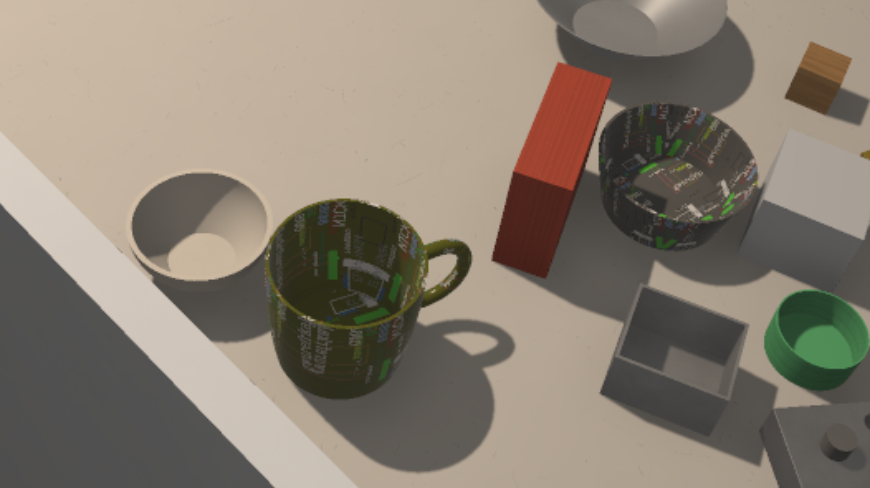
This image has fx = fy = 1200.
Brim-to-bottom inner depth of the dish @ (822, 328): 2.7 centimeters
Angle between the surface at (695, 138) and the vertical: 14°
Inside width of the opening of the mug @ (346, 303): 9.5 centimeters
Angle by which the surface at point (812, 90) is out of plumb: 0°
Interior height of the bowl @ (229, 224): 4.0 centimeters
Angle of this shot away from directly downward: 39°
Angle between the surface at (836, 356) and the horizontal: 0°
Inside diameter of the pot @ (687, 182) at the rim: 11.5 centimeters
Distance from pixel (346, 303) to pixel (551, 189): 16.0 centimeters
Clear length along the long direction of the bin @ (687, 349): 7.2 centimeters
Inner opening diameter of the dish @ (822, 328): 6.3 centimeters
